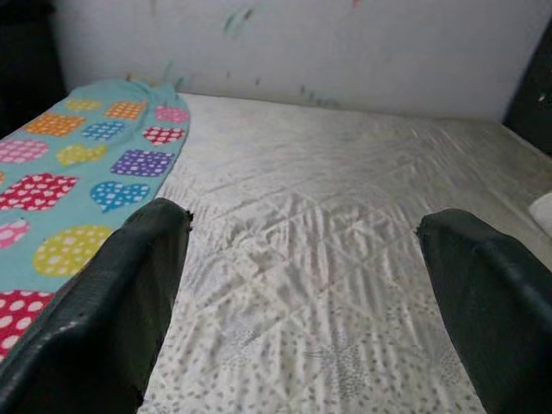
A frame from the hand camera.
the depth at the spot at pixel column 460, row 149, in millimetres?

Looks like 1156 mm.

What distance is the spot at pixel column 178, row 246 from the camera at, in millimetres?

That's 93 mm.

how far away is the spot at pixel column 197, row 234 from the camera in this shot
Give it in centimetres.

About 68.3 cm.

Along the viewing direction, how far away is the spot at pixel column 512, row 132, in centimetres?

It's about 131.8 cm away.

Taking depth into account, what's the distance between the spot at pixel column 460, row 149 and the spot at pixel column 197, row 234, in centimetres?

My estimate is 92.2 cm.

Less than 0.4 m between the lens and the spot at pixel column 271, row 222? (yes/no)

No

